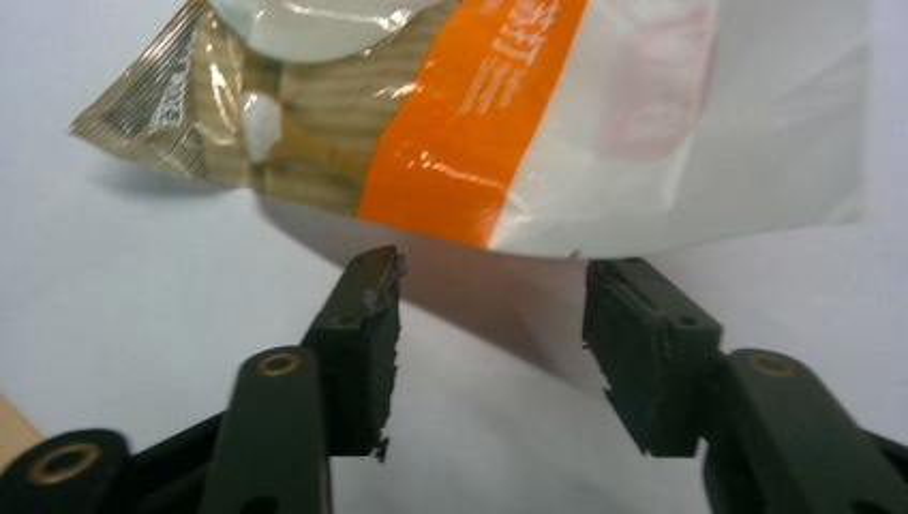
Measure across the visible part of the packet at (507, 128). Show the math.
Physical span ≈ 25.4 cm
Edge pixels: (71, 128), (859, 128)
Apparent span = 859 - 71 = 788 px
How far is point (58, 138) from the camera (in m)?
0.175
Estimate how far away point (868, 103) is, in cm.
15.8
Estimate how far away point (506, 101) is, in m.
0.116
